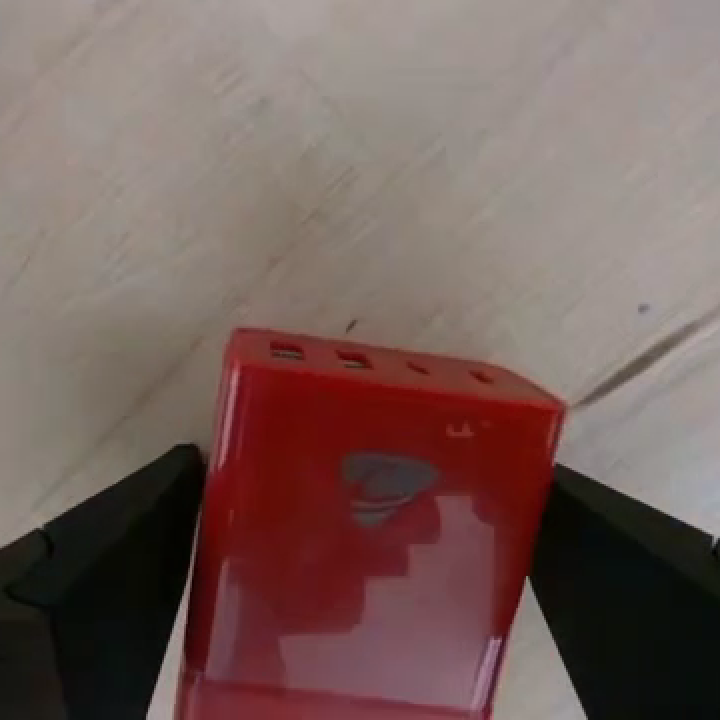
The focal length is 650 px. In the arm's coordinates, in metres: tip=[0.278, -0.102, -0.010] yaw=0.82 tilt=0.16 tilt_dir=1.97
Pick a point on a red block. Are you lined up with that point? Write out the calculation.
Red block: pixel (369, 531)
Going straight down, the gripper lands at: (351, 479)
Error right in the image ~ -0.001 m
Error up in the image ~ 0.001 m
Image right, in the arm's axes = (cos(yaw), sin(yaw)) = (cos(0.82), sin(0.82)) = (0.682, 0.731)
Image up, in the arm's axes = (-sin(yaw), cos(yaw)) = (-0.731, 0.682)
Move = error right * image right + error up * image up = -0.001 * (0.682, 0.731) + 0.001 * (-0.731, 0.682) = (-0.001, 0.000) m
Goal = tip + move = (0.278, -0.102) + (-0.001, 0.000) = (0.277, -0.102) m
Length of the move = sqrt((-0.001)**2 + 0.000**2) = 0.001 m
Lined up (within 0.02 m)? 0.001 < 0.02, so yes
